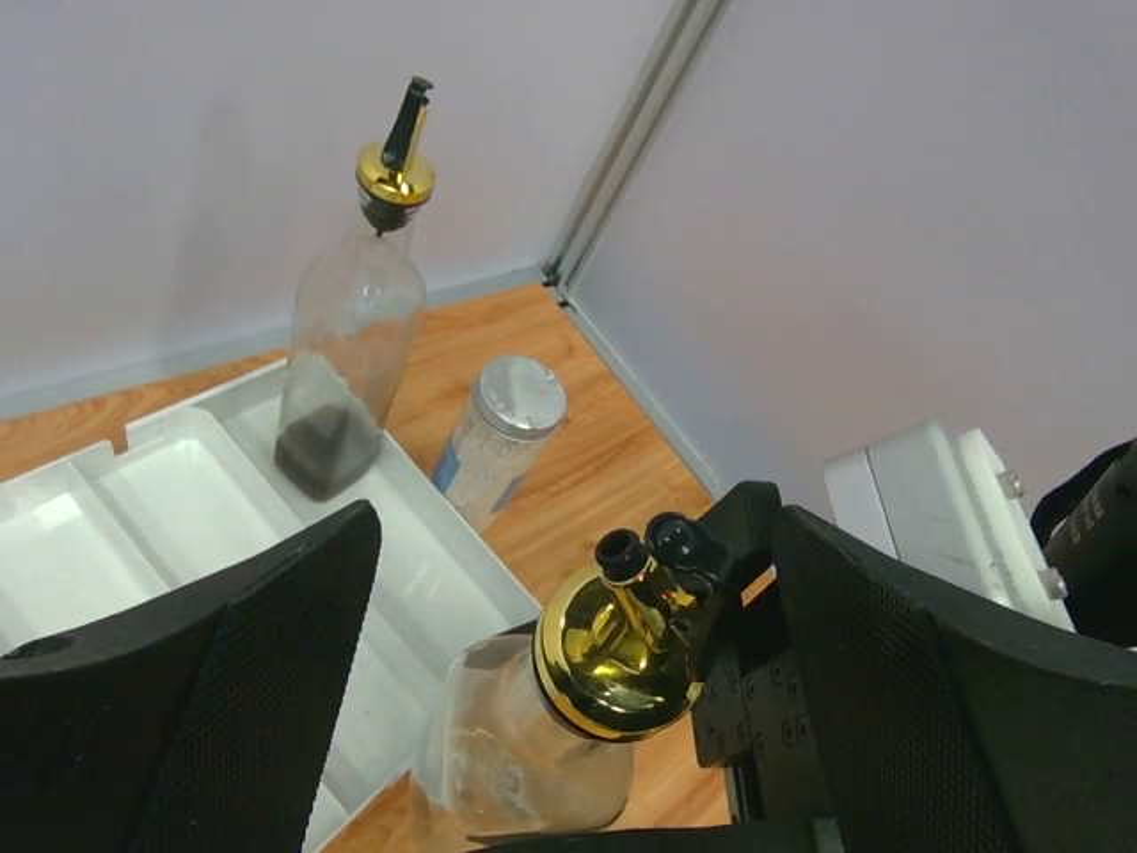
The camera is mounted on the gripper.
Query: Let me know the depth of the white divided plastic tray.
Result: 0.414 m
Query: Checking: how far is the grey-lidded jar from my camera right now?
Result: 0.412 m
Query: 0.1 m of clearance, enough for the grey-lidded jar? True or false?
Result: true
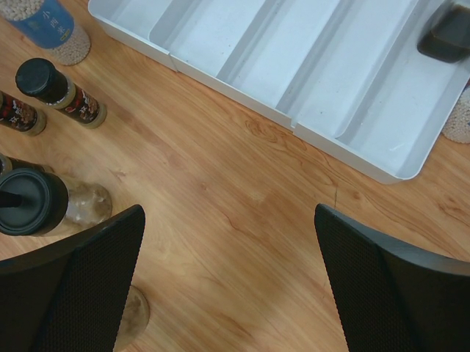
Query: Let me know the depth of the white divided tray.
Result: 0.358 m
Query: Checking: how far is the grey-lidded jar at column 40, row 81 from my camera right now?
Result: 0.275 m
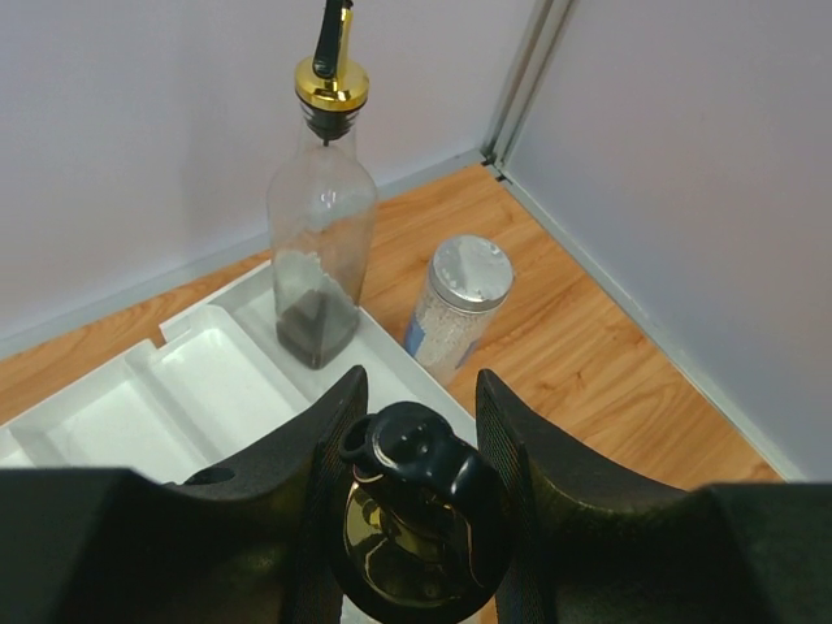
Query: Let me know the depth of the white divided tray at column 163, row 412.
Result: 0.390 m
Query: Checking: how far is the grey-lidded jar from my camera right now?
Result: 0.339 m
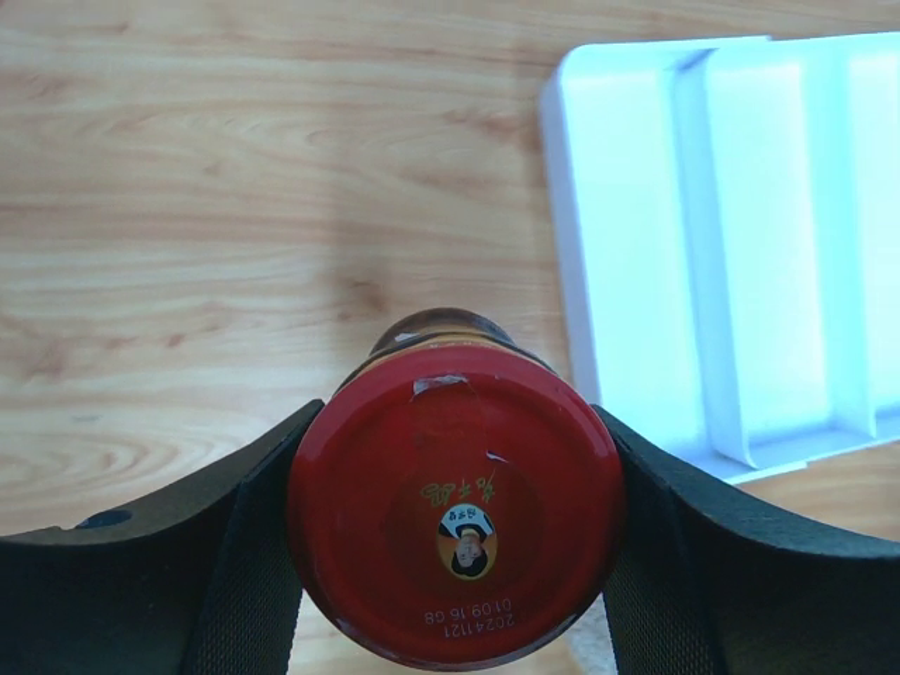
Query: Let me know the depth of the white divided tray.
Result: 0.367 m
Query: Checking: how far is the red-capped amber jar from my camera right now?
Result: 0.097 m
